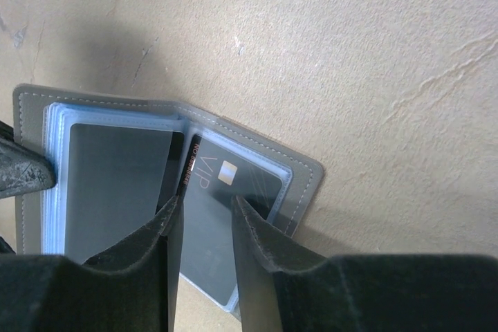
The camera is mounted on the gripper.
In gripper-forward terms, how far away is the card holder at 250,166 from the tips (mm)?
~12 millimetres.
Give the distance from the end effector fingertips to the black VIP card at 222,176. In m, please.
~0.017 metres.
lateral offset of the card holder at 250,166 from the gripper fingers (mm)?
Right: 21 millimetres.
